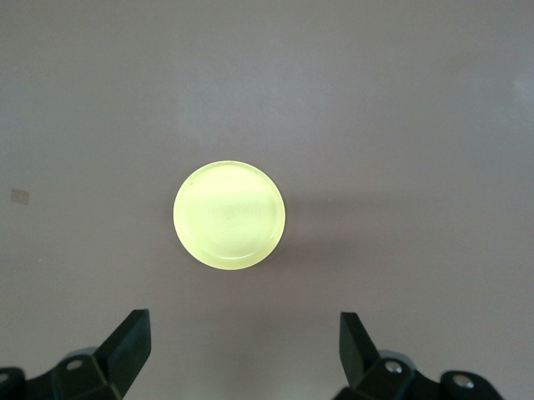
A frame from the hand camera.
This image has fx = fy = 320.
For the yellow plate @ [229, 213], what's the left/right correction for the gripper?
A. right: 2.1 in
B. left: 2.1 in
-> B
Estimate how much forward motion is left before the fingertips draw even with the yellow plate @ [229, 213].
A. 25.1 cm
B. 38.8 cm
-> B
